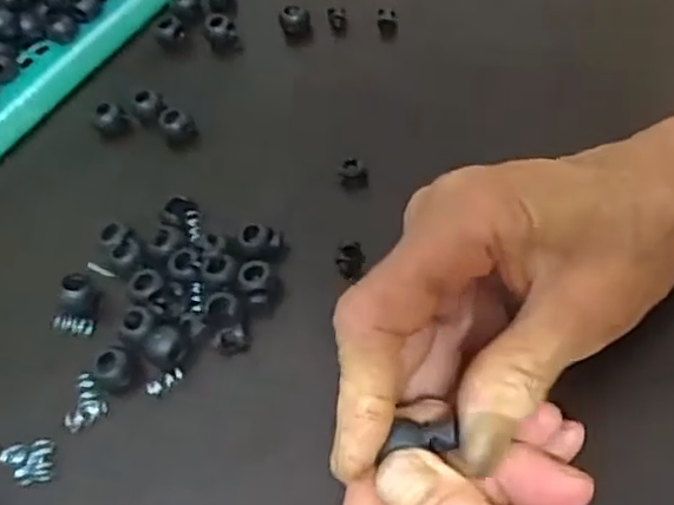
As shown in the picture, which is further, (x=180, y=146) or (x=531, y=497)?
(x=180, y=146)

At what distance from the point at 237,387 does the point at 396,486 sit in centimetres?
10.7

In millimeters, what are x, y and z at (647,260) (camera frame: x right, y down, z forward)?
(89, 2, 195)

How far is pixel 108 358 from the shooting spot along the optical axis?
0.287m

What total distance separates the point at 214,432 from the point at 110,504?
0.132 feet

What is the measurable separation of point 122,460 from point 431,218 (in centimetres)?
15.4

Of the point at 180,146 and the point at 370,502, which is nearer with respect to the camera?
the point at 370,502

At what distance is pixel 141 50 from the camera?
0.391 metres

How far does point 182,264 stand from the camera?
0.301 meters

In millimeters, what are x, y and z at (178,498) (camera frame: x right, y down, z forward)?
(-53, 84, 265)

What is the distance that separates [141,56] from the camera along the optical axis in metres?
0.392

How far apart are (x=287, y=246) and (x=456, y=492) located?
0.152 meters

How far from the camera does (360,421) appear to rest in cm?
19.3

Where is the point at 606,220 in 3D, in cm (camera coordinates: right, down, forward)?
(7.6, -0.9, 19.3)

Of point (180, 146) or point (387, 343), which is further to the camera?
point (180, 146)

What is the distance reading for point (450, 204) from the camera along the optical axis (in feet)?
0.647

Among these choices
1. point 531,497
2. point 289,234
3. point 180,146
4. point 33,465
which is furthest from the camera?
point 180,146

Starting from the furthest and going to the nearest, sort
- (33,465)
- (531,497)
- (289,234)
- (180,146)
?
1. (180,146)
2. (289,234)
3. (33,465)
4. (531,497)

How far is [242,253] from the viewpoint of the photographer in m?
0.299

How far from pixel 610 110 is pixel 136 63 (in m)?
0.270

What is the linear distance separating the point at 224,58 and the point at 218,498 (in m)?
0.228

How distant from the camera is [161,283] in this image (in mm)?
299

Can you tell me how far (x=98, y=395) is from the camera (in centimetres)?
28.7
